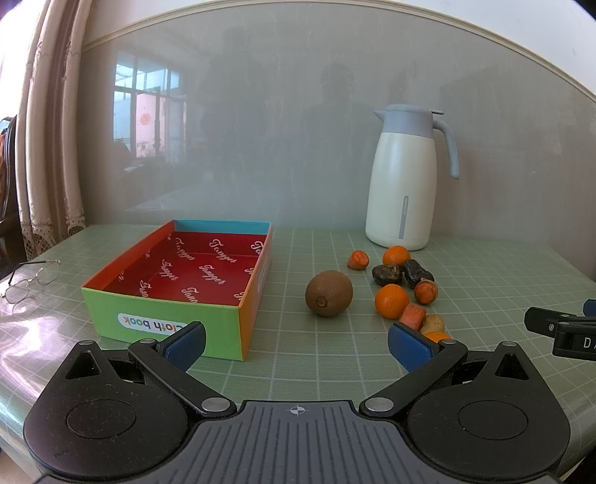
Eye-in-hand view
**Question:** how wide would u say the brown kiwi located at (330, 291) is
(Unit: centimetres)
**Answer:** For the brown kiwi located at (330, 291), the width is 5.0 centimetres.

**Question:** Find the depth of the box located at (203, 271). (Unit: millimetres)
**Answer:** In this image, the depth of the box located at (203, 271) is roughly 379 millimetres.

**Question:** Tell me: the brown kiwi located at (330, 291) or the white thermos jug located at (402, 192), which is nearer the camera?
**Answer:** Of the brown kiwi located at (330, 291) and the white thermos jug located at (402, 192), the camera is closer to the brown kiwi.

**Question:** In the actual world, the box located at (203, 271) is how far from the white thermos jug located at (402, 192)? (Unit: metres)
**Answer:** The 3D distance between the box located at (203, 271) and the white thermos jug located at (402, 192) comes to 0.345 metres.

